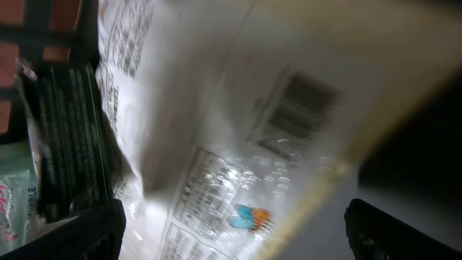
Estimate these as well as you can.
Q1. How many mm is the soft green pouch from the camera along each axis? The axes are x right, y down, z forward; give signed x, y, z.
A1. (-122, 30, 131)

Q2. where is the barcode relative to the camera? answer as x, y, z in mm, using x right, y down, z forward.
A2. (20, -4, 71)

